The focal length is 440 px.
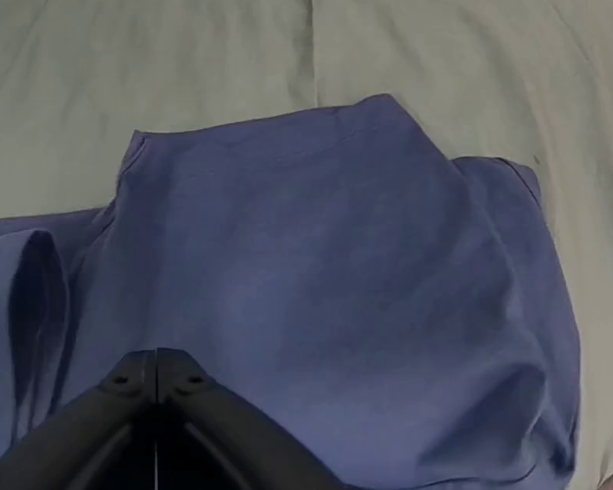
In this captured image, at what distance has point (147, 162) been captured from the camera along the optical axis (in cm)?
21.6

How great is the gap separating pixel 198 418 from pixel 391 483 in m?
0.12

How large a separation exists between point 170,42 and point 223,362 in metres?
0.21

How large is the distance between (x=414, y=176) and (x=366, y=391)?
0.10m

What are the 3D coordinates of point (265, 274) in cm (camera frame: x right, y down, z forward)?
(-1.7, 1.3, 19.0)

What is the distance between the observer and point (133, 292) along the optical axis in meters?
0.18

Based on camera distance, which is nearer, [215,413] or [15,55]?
[215,413]

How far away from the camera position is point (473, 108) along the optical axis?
0.843 ft

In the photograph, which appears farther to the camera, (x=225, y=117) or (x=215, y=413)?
(x=225, y=117)

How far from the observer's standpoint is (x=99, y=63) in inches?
9.94

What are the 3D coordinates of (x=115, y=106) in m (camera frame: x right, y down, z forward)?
(-0.114, -0.084, 0.238)

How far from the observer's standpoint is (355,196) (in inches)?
8.37

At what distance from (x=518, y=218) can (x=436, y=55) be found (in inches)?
4.96

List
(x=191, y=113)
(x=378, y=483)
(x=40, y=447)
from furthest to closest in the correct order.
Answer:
(x=191, y=113) → (x=378, y=483) → (x=40, y=447)

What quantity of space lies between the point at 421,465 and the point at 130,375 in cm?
13.0

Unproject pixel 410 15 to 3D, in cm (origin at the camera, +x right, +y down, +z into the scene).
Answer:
(8.4, -15.6, 28.7)

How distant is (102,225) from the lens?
0.659 feet

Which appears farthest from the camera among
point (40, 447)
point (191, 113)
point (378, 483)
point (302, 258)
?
point (191, 113)

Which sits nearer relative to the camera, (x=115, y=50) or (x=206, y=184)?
(x=206, y=184)

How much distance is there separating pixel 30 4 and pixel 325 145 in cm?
28.6

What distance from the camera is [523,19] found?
0.30 meters

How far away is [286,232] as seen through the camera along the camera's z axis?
0.661 feet

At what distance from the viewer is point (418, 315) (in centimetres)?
18.6
